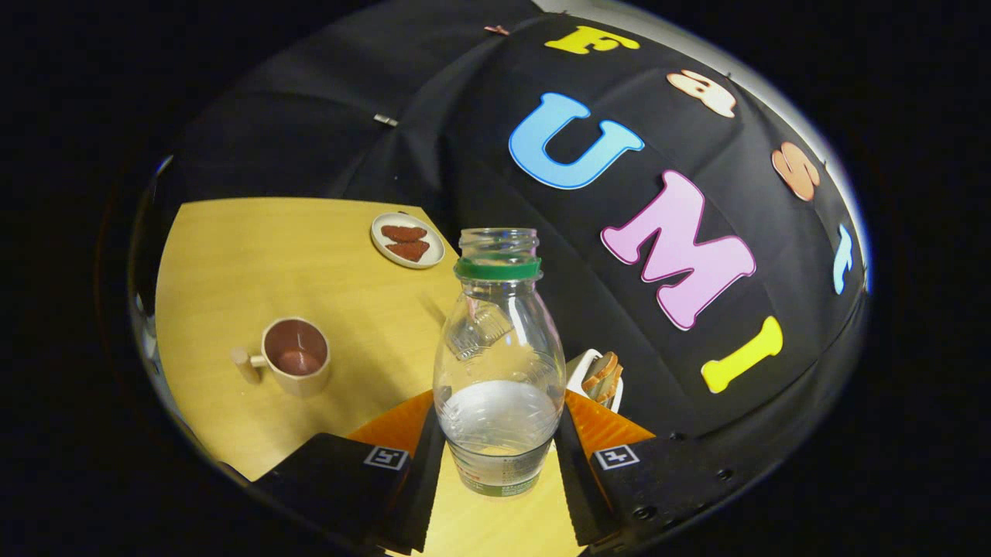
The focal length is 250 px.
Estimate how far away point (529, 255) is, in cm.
9.6
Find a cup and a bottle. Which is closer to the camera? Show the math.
Cup: at (294, 357), depth ≈ 25.6 cm
Bottle: at (499, 363), depth ≈ 9.1 cm
Depths: 9.1 < 25.6
Closer to the camera: bottle
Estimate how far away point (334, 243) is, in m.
0.49
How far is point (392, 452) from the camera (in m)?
0.07
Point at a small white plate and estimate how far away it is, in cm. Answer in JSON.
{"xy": [408, 240], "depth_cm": 63.3}
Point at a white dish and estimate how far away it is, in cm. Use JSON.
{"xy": [581, 368], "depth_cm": 40.1}
